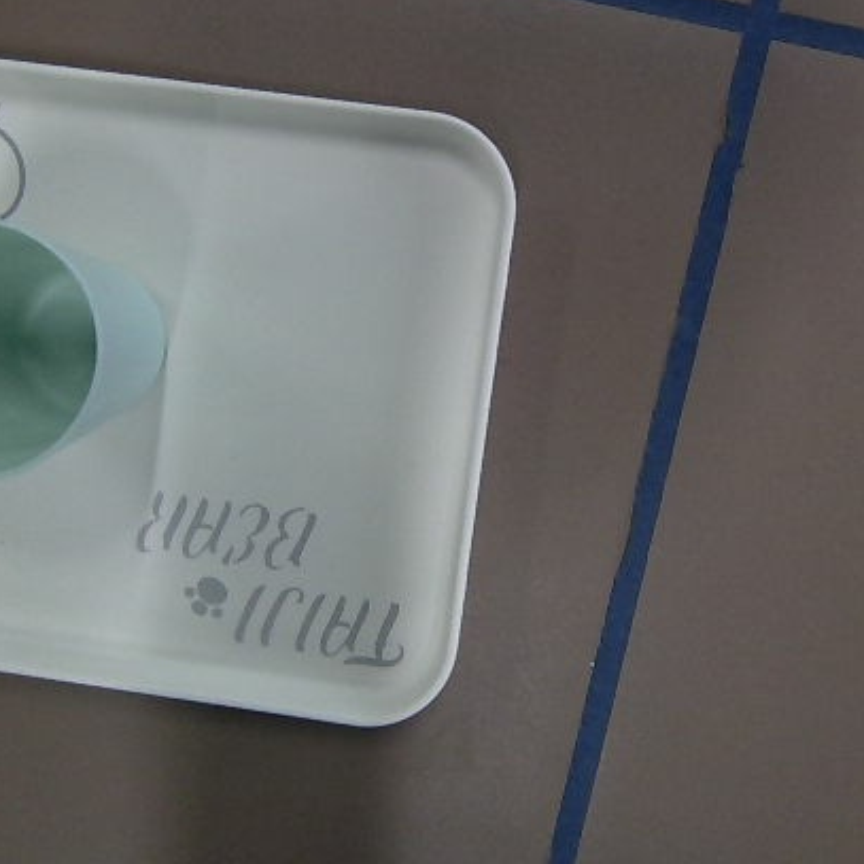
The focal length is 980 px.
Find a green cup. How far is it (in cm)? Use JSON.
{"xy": [3, 342], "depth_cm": 35.6}
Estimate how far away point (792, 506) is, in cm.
35.8
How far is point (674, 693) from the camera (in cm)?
36.2
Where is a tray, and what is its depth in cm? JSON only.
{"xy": [253, 544], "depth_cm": 36.5}
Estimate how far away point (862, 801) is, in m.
0.36
